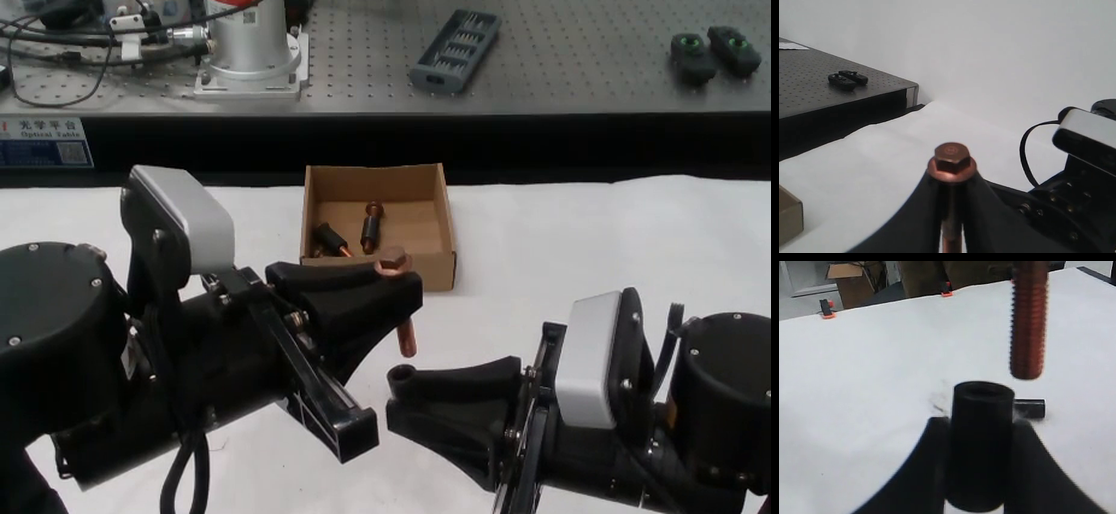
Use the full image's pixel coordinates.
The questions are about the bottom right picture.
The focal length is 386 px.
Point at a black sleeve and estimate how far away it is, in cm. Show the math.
Location: (980, 445)
Edges: (973, 512), (986, 382)
Span in the image = √((986 − 973)² + (512 − 382)²) = 131 px
True span ≈ 3.6 cm
Distance = focal length × true span ÷ span in the image = 386 × 3.6 ÷ 131 = 10.6 cm
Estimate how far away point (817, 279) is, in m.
2.766
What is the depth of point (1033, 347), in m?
0.095
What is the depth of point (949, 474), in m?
0.086
